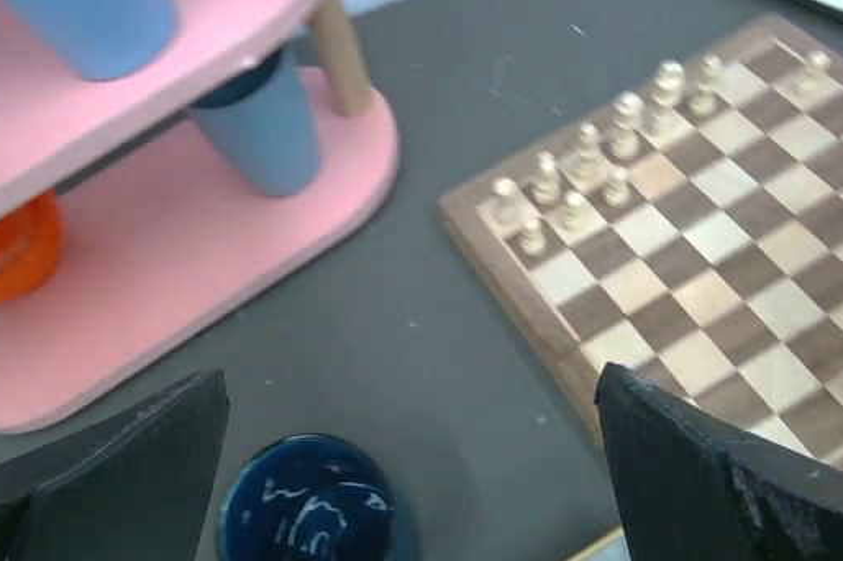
Operator question: is the checked wooden chessboard at (742, 279) on the right of the gripper?

yes

How far from the tips of my gripper is the dark blue mug at (318, 538)? Say it as you would aloud.

two hundred fifty-five millimetres

fingertips to the checked wooden chessboard at (742, 279), forward component along the approach axis only? Say it as you would aloud.

one hundred seventy-two millimetres

